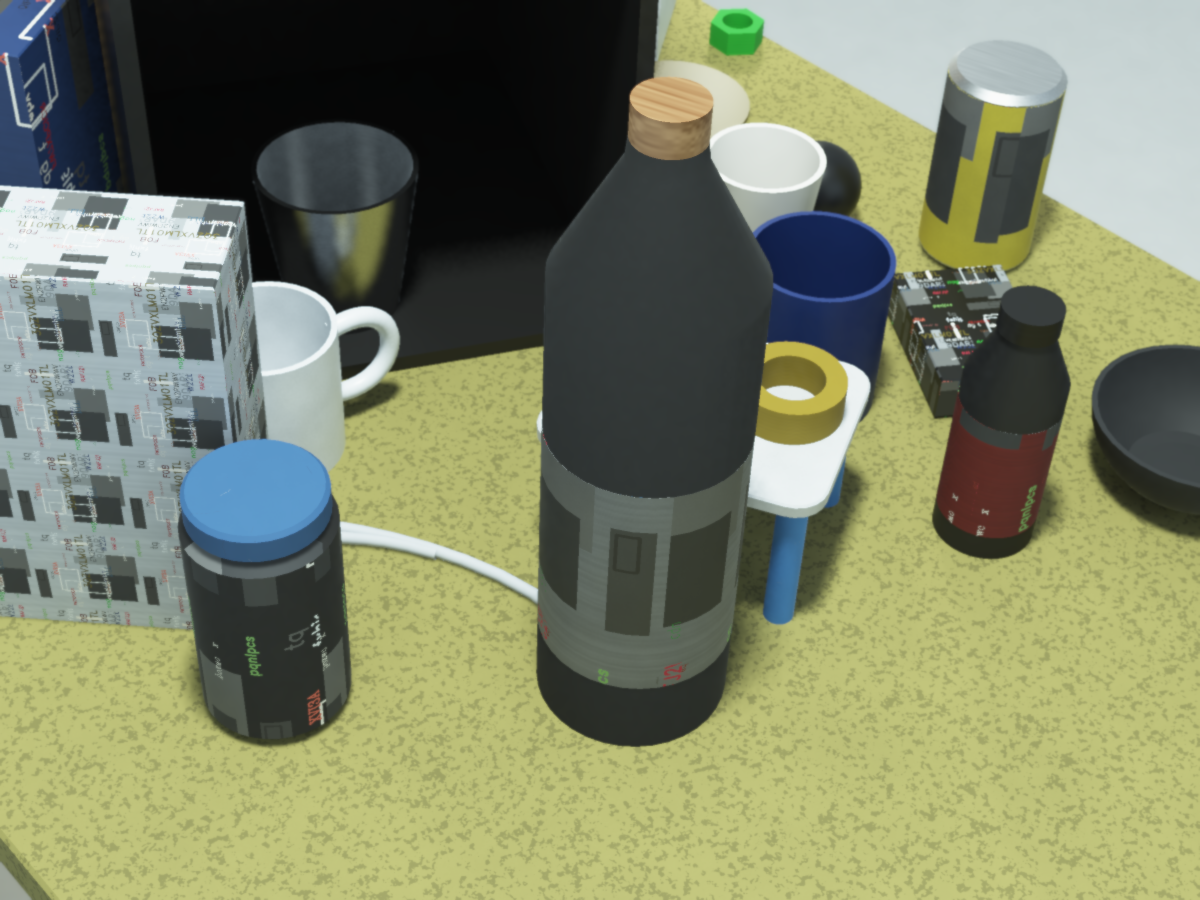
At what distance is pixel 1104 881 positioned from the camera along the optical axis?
0.83 metres

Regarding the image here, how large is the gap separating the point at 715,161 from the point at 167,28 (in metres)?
0.37

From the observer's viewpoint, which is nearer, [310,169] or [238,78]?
[310,169]

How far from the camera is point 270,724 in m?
0.86

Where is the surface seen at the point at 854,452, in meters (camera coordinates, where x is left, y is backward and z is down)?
(-0.134, -1.029, 0.001)

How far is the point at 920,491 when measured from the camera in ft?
3.31

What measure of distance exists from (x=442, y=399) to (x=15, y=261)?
0.996 feet

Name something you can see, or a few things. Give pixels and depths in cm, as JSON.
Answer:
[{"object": "jar", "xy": [266, 587], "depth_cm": 80.3}, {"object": "cup", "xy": [339, 180], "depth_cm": 108.1}]

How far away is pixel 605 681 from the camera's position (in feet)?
2.79

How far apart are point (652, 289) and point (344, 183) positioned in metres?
0.41

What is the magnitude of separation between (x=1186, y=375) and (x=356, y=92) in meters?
0.54

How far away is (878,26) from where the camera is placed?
107.75 inches

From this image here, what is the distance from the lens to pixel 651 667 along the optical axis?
0.84 metres

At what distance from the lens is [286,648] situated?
830mm

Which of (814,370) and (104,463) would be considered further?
(814,370)

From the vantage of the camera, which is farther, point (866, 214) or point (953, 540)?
point (866, 214)

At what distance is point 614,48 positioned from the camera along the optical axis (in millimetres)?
1010

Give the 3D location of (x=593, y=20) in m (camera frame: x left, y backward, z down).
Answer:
(0.003, -1.039, -0.227)
